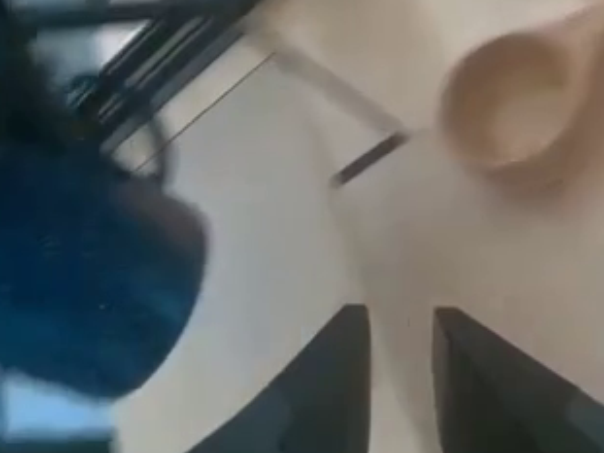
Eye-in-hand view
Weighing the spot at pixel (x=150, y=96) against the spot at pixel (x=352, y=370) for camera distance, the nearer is the spot at pixel (x=352, y=370).
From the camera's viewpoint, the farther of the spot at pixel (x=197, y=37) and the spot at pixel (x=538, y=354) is the spot at pixel (x=197, y=37).
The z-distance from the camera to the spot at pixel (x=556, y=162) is 36.7 cm.
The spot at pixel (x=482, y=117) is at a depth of 40.5 cm.
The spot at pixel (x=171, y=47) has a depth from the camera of 69.6 cm.
